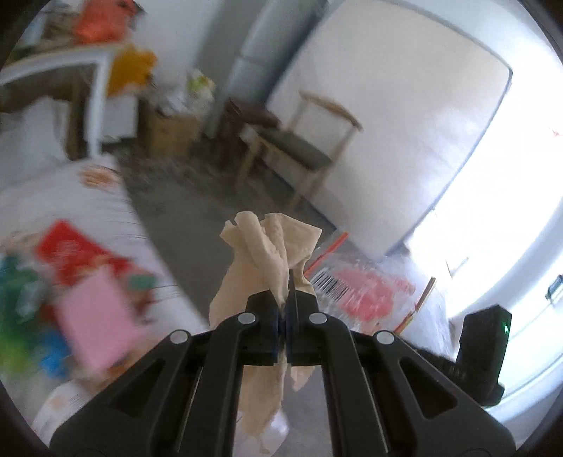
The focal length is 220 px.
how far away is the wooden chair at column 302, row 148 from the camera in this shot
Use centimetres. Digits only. 115.2
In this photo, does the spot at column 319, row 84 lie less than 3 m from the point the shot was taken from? Yes.
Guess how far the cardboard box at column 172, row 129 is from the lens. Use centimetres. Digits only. 112.7
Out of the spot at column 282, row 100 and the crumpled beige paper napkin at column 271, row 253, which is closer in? crumpled beige paper napkin at column 271, row 253
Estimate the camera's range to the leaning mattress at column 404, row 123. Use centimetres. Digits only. 107.0
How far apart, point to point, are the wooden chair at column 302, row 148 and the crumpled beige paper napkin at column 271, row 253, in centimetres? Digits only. 112.8
